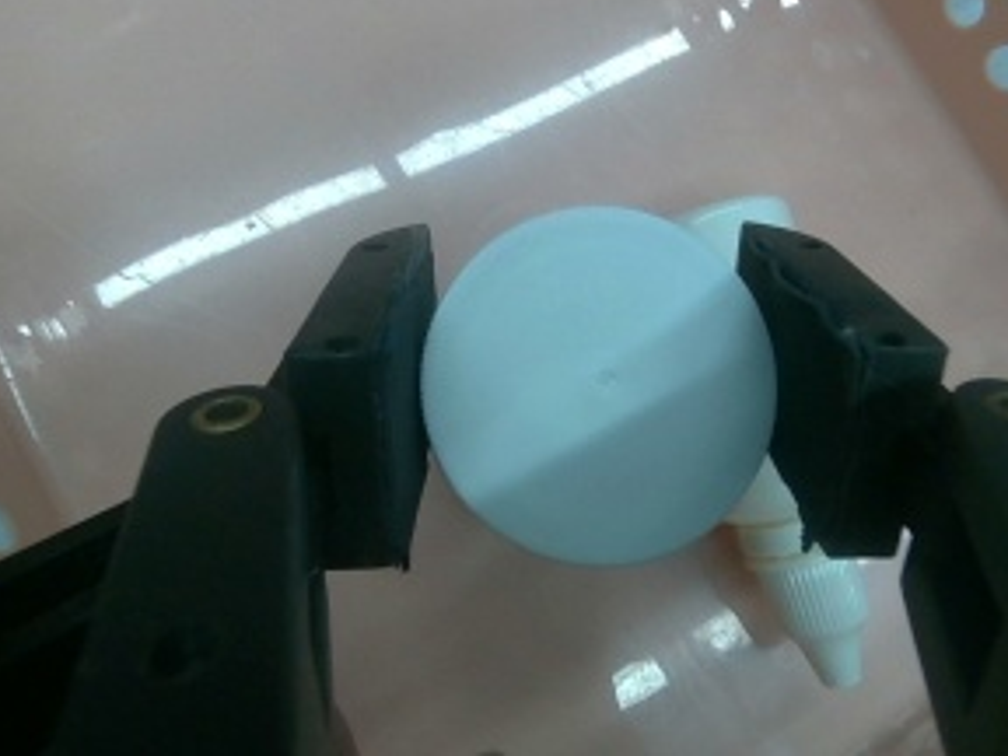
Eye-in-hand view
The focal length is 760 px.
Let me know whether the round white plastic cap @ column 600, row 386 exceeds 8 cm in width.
no
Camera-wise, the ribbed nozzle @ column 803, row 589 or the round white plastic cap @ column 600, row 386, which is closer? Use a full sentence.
The nearer to the camera, of the ribbed nozzle @ column 803, row 589 and the round white plastic cap @ column 600, row 386, is the round white plastic cap.
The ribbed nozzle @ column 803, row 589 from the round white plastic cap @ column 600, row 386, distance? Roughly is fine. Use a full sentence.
Taking depth into account, the ribbed nozzle @ column 803, row 589 and the round white plastic cap @ column 600, row 386 are 6 cm apart.
